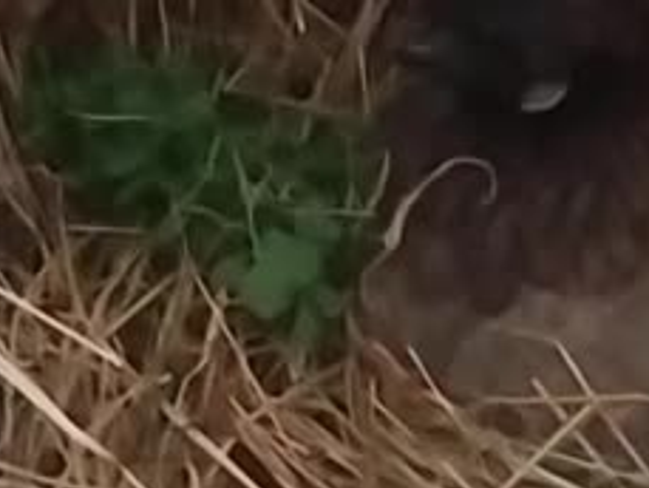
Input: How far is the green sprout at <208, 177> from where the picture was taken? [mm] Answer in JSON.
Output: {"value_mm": 1642}
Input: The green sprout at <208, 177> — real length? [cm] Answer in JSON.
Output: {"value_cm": 13.0}
